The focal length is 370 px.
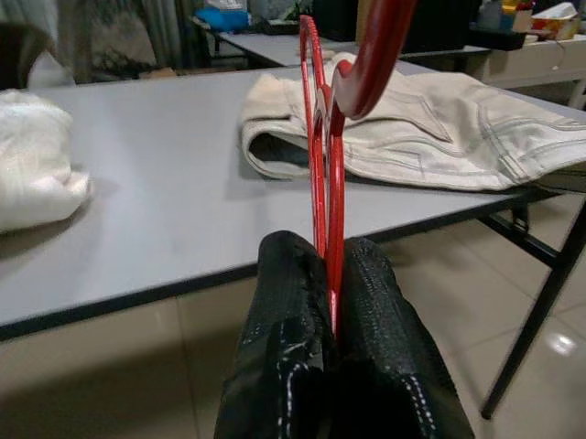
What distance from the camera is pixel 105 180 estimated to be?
1.301ft

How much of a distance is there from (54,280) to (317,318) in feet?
0.90

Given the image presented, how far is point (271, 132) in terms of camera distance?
14.84 inches

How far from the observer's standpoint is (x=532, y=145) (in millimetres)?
383

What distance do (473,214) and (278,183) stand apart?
0.20 metres

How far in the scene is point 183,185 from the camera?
39.0cm

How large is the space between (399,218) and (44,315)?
0.29 meters

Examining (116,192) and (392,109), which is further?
(392,109)

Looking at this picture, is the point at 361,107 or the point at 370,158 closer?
the point at 361,107

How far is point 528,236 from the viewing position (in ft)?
2.27

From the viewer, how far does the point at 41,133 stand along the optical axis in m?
0.34

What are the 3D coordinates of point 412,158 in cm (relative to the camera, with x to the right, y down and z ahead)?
(13.2, -6.7, 41.4)

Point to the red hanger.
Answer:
(320, 138)

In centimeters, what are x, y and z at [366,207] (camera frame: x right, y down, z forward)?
(6.9, -1.1, 35.3)

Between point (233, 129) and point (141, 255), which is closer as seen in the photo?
point (141, 255)

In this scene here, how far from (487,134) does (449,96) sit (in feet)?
0.42

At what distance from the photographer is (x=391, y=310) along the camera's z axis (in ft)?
0.21

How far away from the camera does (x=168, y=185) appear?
391 mm
